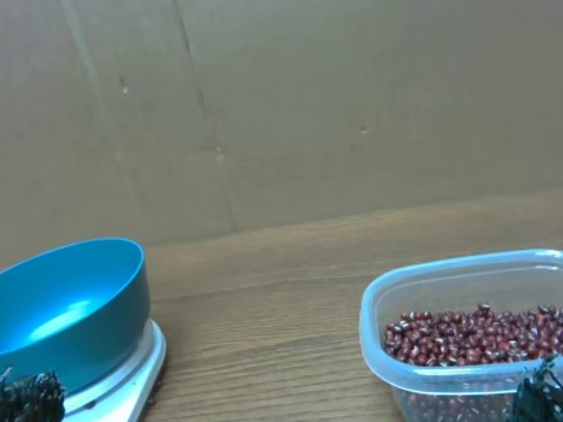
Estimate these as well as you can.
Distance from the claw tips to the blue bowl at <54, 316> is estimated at 0.416 m.
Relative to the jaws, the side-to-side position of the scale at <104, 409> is 0.141 m left.
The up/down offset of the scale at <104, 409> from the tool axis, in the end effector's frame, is 0.197 m down.
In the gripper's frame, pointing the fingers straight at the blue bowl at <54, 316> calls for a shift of 0.227 m left and 0.186 m down.
